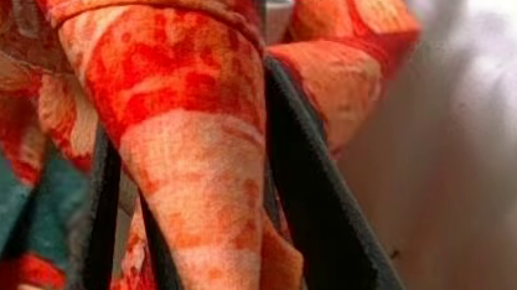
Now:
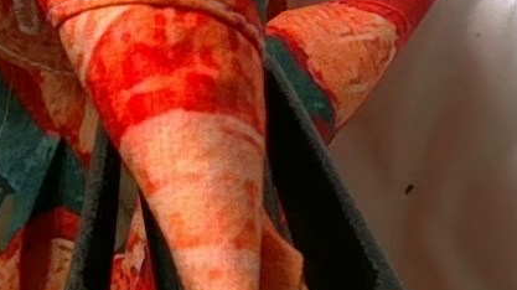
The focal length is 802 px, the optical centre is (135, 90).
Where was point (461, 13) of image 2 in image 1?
[446, 82]
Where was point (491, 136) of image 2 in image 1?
[474, 209]
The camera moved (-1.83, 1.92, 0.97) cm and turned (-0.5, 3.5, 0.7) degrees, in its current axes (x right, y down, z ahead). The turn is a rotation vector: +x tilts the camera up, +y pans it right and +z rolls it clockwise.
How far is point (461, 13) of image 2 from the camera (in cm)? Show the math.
Match in image 1: (446, 82)
Lens distortion: small
Corrected for the turn = (446, 82) rotated by (0.5, -3.5, -0.7) degrees = (391, 72)
Parallax in x = 391 - 461 = -70 px
Pixels from centre = 391 - 135 = 256 px
Depth = (focal length * move right - pixels from centre * move ahead) / parallax = (802 * (-1.83) - 256 * 0.97) / (-70) = (-1467.66 - 248.32) / (-70) = -1715.98 / (-70) = 24.5 cm
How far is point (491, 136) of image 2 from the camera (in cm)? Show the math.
Match in image 1: (474, 209)
Lens distortion: small
Corrected for the turn = (474, 209) rotated by (0.5, -3.5, -0.7) degrees = (419, 195)
Parallax in x = 419 - 491 = -72 px
Pixels from centre = 419 - 135 = 284 px
Depth = (focal length * move right - pixels from centre * move ahead) / parallax = (802 * (-1.83) - 284 * 0.97) / (-72) = (-1467.66 - 275.48) / (-72) = -1743.14 / (-72) = 24.2 cm
